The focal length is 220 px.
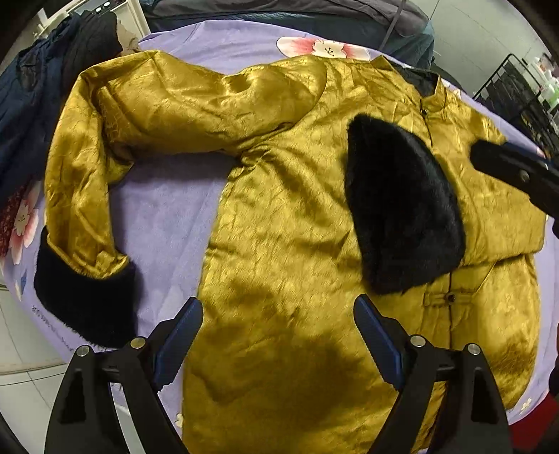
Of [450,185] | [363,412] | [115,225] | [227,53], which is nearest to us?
[363,412]

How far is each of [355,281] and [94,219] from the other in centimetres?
24.5

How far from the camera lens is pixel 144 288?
0.185 metres

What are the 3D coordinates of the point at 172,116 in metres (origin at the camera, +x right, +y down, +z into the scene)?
(-0.095, -0.100, 0.162)

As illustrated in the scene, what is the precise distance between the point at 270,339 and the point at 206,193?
154 millimetres

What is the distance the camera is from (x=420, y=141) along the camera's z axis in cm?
16.7

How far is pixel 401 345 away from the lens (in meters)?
0.068

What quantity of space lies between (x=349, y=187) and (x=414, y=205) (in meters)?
0.062

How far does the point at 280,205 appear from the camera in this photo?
0.635 ft

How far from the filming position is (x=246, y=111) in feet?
0.591

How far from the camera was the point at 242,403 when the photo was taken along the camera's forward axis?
0.138 meters

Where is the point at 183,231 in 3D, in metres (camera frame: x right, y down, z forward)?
(-0.096, 0.004, 0.205)

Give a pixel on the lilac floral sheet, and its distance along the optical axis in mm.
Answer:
(165, 211), 210 mm

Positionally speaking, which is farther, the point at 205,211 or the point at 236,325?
the point at 205,211

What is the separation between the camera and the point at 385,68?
10.36 inches

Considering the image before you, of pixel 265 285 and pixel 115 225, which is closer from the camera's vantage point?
pixel 265 285

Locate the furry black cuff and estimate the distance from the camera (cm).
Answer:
[401,215], 15.8 cm

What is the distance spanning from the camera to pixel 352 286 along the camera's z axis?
0.179m

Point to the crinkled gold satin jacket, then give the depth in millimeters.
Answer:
(286, 225), 190 millimeters
